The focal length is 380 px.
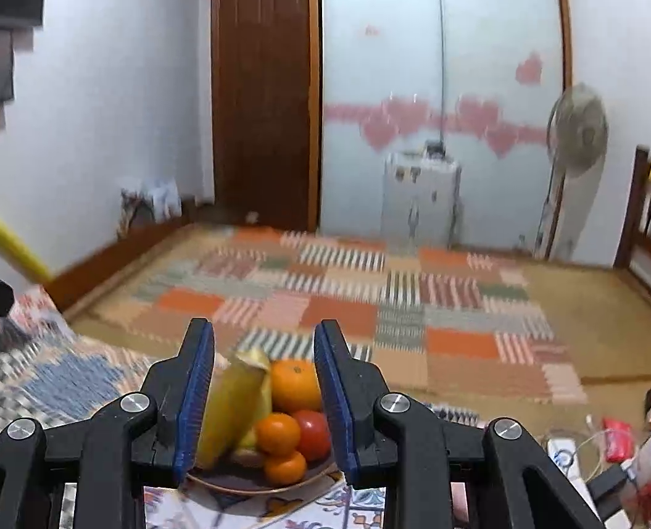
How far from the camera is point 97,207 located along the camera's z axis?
1.696m

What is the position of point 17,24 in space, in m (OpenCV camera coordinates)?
(-1.108, -0.897, 0.857)

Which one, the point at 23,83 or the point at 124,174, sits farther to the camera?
the point at 124,174

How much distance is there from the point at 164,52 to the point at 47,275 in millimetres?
1641

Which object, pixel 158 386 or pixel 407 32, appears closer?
pixel 158 386

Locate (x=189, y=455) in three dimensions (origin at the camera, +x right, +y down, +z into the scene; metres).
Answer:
(-0.027, 0.042, 0.071)

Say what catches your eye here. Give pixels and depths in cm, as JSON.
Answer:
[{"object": "dark plate", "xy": [210, 483], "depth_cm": 27.2}, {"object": "tomato", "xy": [313, 432], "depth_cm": 31.1}]

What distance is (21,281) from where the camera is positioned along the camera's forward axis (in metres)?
1.223

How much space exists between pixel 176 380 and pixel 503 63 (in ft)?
7.526

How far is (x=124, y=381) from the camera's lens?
1.344 ft

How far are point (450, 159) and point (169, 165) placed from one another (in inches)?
70.55

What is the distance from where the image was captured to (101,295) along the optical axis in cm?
93.6

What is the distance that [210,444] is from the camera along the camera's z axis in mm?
280

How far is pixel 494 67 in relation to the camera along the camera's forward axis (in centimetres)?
179.2

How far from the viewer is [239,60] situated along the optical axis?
99.66 inches

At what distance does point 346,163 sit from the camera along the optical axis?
7.083 ft

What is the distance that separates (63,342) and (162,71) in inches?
88.38

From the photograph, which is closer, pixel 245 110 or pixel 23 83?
pixel 23 83
